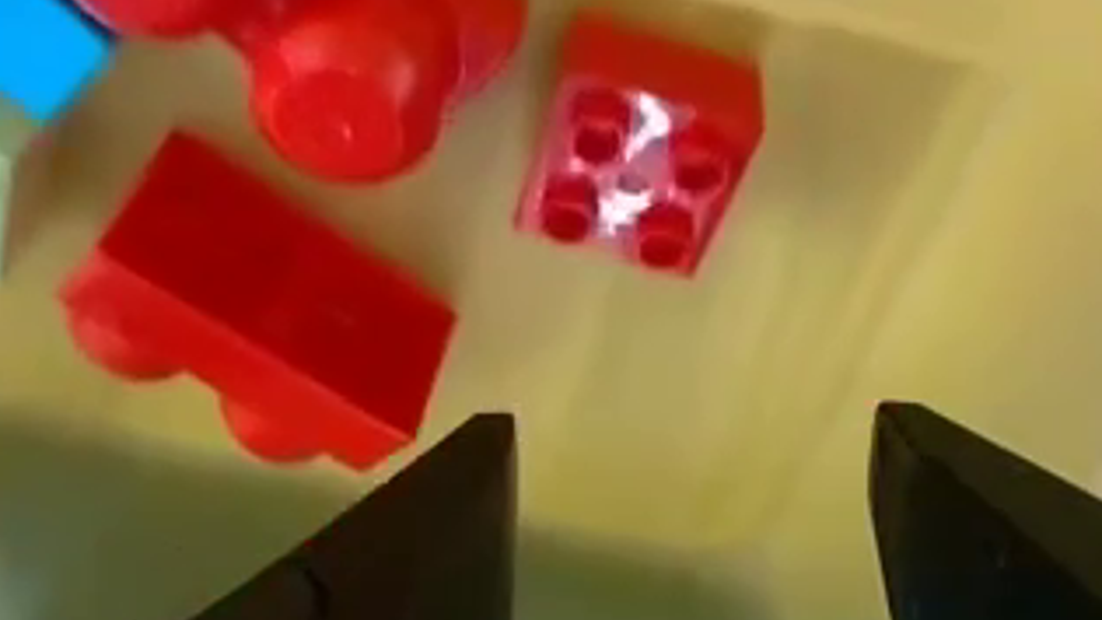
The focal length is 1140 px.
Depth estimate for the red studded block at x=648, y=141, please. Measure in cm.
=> 17.0 cm
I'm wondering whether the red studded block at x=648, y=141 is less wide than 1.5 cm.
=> No
